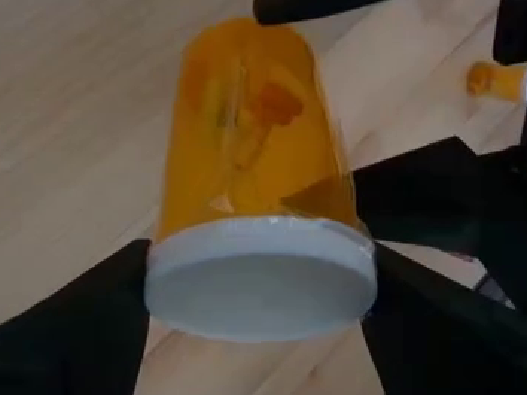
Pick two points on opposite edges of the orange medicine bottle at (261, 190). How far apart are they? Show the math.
Physical span ≈ 7.1 cm
Opposite edges: (261, 26), (261, 340)
Span in pixels = 340 - 26 = 314 px
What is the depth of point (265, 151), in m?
0.092
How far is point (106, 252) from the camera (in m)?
0.206
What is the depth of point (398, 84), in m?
0.481
